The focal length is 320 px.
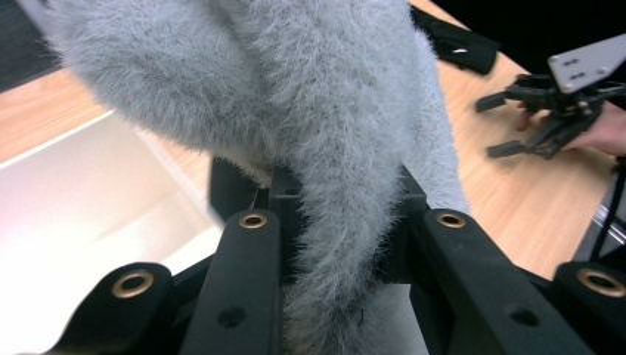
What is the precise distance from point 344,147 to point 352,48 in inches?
1.02

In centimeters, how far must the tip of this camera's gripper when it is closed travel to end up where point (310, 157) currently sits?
2.3

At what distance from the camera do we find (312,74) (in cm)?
8.2

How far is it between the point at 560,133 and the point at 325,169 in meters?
0.443

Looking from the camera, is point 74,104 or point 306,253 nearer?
point 306,253

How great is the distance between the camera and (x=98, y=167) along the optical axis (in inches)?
10.49

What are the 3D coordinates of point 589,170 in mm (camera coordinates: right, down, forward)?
(416, -10, 478)

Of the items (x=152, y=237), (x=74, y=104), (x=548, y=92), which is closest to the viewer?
(x=152, y=237)

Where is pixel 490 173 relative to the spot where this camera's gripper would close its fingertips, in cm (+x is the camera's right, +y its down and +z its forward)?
(24.0, -0.1, 33.2)

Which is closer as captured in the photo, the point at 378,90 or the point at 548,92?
the point at 378,90

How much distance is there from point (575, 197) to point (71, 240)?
61.5cm

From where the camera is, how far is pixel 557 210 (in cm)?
43.1

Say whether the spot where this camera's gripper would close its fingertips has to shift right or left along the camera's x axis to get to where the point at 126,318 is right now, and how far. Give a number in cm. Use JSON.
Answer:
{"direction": "left", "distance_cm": 3.5}

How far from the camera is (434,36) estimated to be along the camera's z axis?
530mm

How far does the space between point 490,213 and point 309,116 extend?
40.2cm

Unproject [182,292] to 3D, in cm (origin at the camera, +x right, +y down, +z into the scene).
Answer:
(-2.7, 2.4, 6.7)

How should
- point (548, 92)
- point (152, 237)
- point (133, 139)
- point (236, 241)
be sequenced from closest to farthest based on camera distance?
point (236, 241) < point (133, 139) < point (152, 237) < point (548, 92)

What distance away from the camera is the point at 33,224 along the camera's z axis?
0.269 m

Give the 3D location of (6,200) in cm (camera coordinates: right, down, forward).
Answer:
(-23.1, 1.7, 24.0)

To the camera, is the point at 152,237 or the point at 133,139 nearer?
the point at 133,139

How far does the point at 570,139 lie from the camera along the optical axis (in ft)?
1.320

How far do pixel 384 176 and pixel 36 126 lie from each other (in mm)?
433

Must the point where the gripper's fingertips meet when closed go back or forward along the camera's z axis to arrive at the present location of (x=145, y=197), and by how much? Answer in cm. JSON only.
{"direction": "forward", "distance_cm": 21.4}

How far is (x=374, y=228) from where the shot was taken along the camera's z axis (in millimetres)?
84

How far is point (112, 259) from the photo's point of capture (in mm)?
308

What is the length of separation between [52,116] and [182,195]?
0.185 m

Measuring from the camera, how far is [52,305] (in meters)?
0.283
